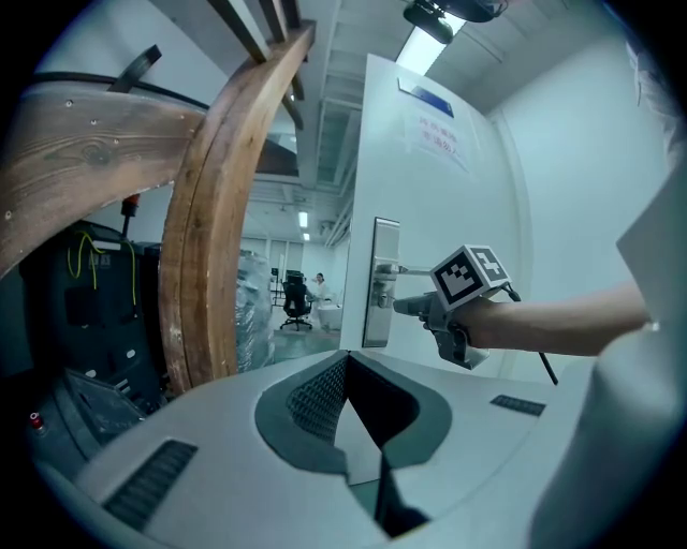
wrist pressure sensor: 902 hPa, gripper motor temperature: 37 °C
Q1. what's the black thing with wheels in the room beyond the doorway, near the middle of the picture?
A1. an office chair

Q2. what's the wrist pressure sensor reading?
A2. the wrist pressure sensor reads 902 hPa.

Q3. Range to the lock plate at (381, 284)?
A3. The lock plate at (381, 284) appears at a camera distance of 38.6 centimetres.

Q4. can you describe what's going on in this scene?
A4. someone is holding a hand-held device with a black and white marker cube on it up to the metal plate on a white door. the door is open, showing a bright room with an office chair and a person in the background. there's a curved wooden frame on the left, next to some dark equipment.

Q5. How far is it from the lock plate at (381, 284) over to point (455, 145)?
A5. From the lock plate at (381, 284) to point (455, 145) it is 62.2 centimetres.

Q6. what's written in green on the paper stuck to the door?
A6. the writing is red or pink, not green

